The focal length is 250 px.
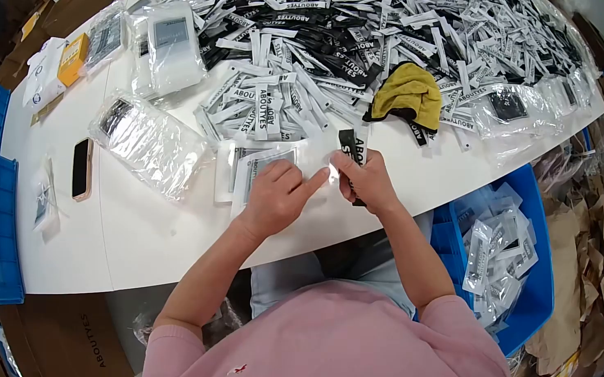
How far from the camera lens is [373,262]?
2.102 ft

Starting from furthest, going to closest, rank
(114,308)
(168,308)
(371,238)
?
(114,308) > (371,238) > (168,308)

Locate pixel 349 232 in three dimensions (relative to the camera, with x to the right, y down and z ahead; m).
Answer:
(0.087, 0.080, 0.448)

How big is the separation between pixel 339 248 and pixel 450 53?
580 millimetres

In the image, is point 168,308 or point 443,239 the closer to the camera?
point 168,308

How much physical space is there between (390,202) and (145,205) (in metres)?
0.471

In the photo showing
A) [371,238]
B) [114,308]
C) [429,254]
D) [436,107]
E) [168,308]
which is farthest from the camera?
[114,308]

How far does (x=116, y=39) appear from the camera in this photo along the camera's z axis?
553 mm

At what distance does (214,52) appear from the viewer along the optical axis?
526 millimetres

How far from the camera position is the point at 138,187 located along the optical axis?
46.0cm

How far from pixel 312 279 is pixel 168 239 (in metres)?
0.342

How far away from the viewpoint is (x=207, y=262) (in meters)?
0.317

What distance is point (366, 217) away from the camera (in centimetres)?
45.4

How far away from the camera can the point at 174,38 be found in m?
0.470

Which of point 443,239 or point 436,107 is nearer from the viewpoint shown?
point 436,107

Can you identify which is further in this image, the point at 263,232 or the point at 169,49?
the point at 169,49

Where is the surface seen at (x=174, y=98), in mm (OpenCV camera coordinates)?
(-303, -212, 513)

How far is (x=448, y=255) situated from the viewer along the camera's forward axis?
60.5cm

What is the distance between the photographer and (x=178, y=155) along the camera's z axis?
41.3cm

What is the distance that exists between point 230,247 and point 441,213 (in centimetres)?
54.7

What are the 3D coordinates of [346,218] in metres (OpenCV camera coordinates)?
(0.082, 0.054, 0.452)

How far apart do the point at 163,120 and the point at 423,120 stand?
0.523 metres

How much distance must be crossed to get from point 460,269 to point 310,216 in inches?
17.60
